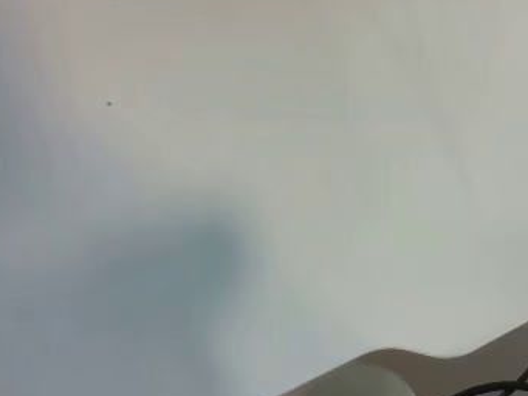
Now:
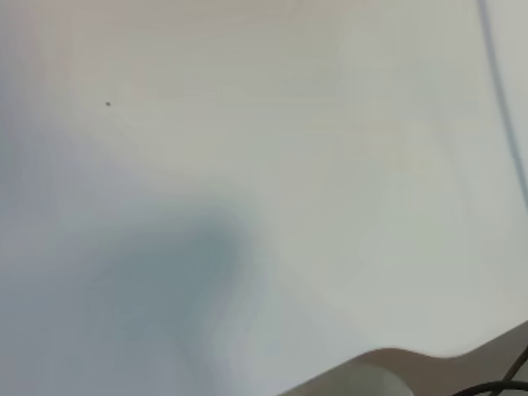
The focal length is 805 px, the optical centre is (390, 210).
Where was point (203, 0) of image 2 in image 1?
[204, 0]
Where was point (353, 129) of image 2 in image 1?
[355, 129]
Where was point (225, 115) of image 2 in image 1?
[226, 115]
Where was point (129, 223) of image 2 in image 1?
[130, 224]
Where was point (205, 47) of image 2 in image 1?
[206, 47]
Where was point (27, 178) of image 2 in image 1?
[27, 179]
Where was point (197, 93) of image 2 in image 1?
[198, 93]
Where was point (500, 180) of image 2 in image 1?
[502, 180]
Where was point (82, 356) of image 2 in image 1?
[83, 357]
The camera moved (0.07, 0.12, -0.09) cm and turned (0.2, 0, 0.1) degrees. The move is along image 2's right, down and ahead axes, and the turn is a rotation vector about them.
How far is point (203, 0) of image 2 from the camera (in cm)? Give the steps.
Same point in image 1: (204, 0)
Lens distortion: small
Corrected for the turn = (204, 0) rotated by (-0.2, 0, -0.1) degrees = (204, 3)
Parallax in y = 3 - 0 = 3 px, too small to triangulate
Estimated depth ≈ 27.1 cm
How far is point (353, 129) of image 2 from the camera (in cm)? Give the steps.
Same point in image 1: (355, 129)
Lens distortion: small
Corrected for the turn = (355, 129) rotated by (-0.2, 0, -0.1) degrees = (355, 132)
Parallax in y = 132 - 129 = 3 px, too small to triangulate
Estimated depth ≈ 31.0 cm
